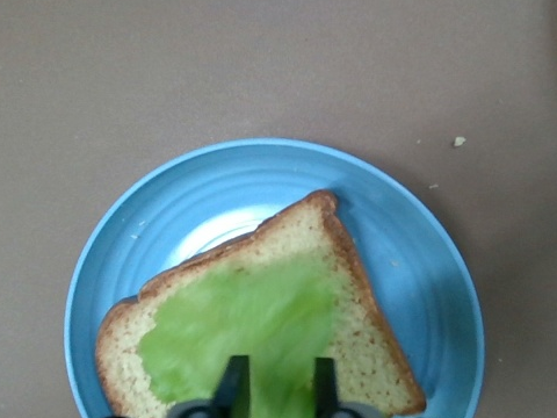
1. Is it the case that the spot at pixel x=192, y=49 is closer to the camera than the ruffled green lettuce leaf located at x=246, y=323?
No
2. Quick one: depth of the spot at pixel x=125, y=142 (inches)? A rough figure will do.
About 10 inches
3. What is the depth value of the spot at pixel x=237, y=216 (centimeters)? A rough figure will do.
About 23 centimeters
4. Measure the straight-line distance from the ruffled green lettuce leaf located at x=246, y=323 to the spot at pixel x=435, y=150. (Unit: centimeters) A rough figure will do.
About 12 centimeters
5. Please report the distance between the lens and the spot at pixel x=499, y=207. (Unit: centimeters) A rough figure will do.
About 21 centimeters
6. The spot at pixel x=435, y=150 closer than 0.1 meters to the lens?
No
